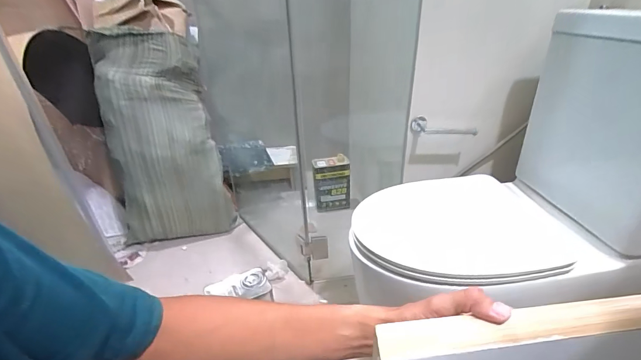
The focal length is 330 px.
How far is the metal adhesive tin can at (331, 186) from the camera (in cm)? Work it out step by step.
Edges: (331, 157), (331, 210)
Actual span ≈ 26.5 cm
Span in the image = 210 - 157 = 53 px
Distance from the camera = focal length · actual span / span in the image = 330 · 26.5 / 53 = 165.0 cm
